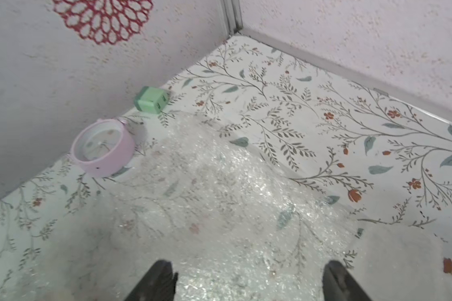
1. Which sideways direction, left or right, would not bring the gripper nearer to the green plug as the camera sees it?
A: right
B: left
A
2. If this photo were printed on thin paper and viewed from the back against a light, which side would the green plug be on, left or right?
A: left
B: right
B
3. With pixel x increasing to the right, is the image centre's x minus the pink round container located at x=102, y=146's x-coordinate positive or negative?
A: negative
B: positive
B
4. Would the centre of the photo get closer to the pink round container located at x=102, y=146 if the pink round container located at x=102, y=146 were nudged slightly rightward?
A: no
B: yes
B
